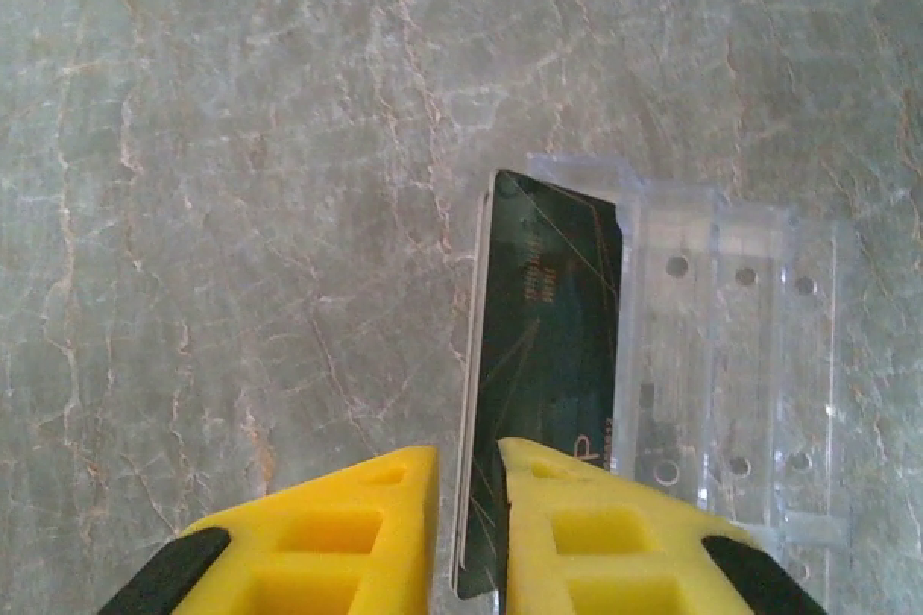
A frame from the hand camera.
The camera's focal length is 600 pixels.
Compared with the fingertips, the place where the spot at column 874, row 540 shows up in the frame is lower.
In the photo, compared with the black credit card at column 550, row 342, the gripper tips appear lower.
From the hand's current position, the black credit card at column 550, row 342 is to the right.
